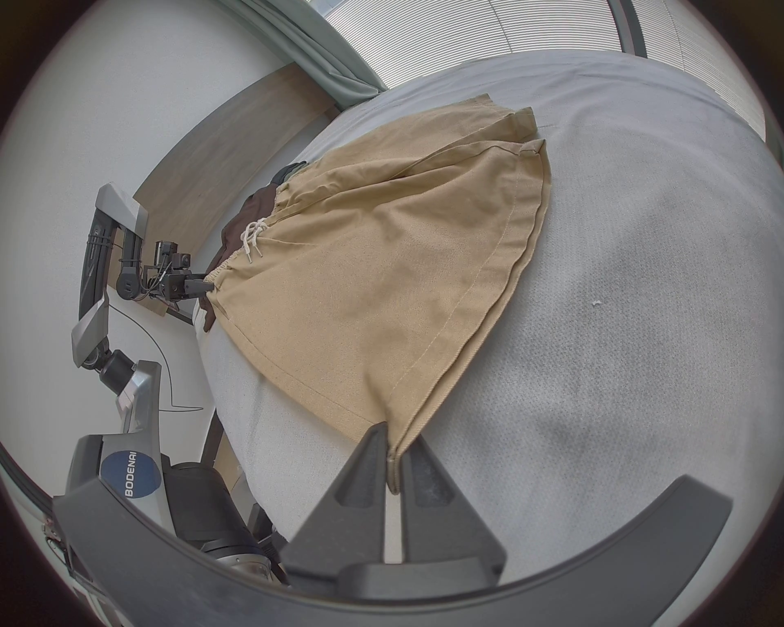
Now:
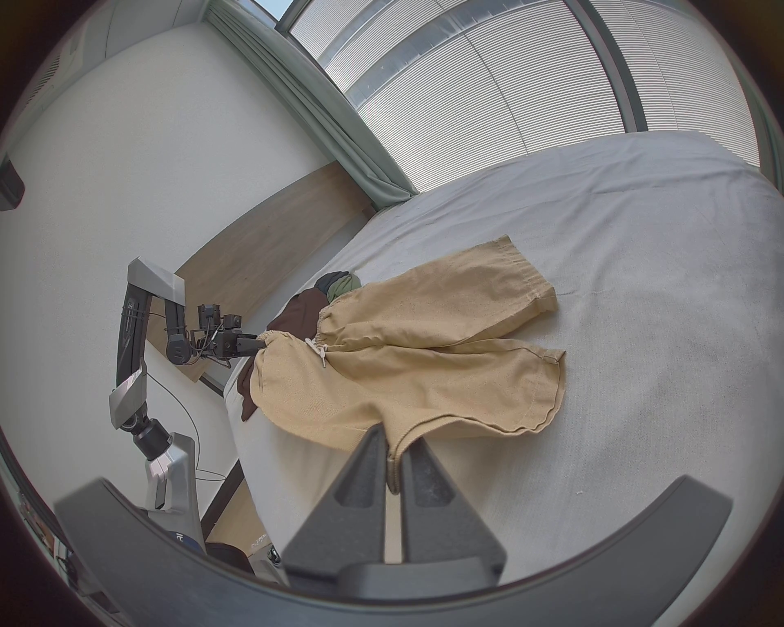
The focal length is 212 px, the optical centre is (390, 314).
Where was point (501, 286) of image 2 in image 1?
[473, 124]
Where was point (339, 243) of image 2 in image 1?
[300, 147]
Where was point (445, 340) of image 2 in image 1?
[406, 163]
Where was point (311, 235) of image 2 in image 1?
[268, 141]
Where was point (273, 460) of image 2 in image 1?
[230, 353]
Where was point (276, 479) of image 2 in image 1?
[232, 371]
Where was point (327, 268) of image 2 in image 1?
[284, 166]
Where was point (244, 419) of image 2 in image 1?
[206, 330]
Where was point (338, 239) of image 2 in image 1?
[298, 143]
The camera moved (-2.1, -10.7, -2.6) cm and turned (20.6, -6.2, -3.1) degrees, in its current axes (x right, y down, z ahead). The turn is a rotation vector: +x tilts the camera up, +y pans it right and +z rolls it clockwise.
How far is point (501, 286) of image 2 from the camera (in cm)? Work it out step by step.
Same point in image 1: (473, 124)
Lens distortion: too large to triangulate
Depth by eye ≈ 27.8 cm
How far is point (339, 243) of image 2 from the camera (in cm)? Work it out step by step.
Same point in image 1: (300, 147)
Lens distortion: too large to triangulate
Depth by eye ≈ 124.2 cm
